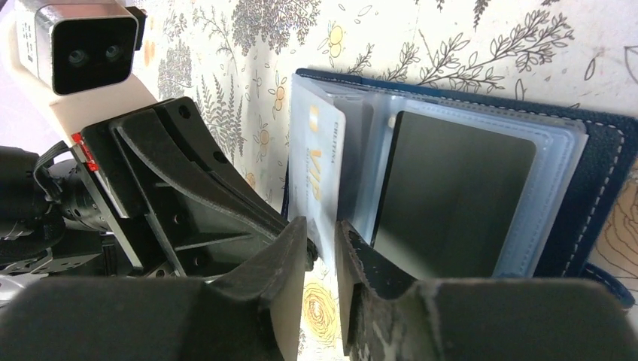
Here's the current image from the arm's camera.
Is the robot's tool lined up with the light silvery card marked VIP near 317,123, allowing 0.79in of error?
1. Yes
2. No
2
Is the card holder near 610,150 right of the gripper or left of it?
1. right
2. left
1
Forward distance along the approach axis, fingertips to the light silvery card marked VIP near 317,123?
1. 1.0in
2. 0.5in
1
